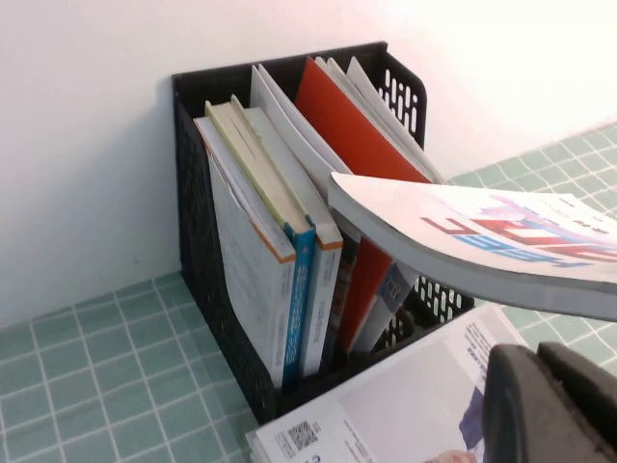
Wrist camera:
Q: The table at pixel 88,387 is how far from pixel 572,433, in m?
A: 0.644
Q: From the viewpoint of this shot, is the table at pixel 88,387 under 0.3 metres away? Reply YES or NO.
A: NO
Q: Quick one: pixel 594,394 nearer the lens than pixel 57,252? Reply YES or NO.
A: YES
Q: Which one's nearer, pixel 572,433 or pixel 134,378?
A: pixel 572,433
